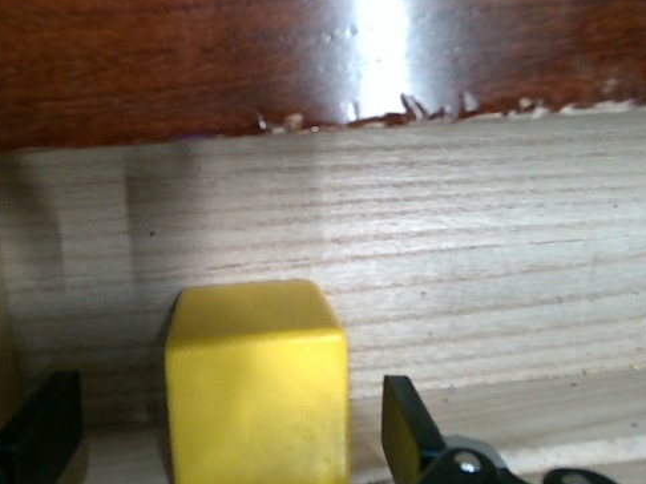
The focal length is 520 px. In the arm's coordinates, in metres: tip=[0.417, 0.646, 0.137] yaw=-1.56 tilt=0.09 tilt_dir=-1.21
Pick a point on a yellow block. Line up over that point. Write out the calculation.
Yellow block: pixel (257, 391)
Where the gripper would land: (236, 387)
Error right in the image ≈ 0.005 m
Error up in the image ≈ 0.009 m
Image right, in the arm's axes = (cos(yaw), sin(yaw)) = (cos(-1.56), sin(-1.56)) = (0.011, -1.000)
Image up, in the arm's axes = (-sin(yaw), cos(yaw)) = (1.000, 0.011)
Move = error right × image right + error up × image up = 0.005 × (0.011, -1.000) + 0.009 × (1.000, 0.011) = (0.009, -0.005) m
Goal = tip + move = (0.417, 0.646) + (0.009, -0.005) = (0.426, 0.641) m
Distance to move = √(0.009² + (-0.005)²) = 0.010 m
Already lined up (within 0.02 m)? 0.010 < 0.02, so yes
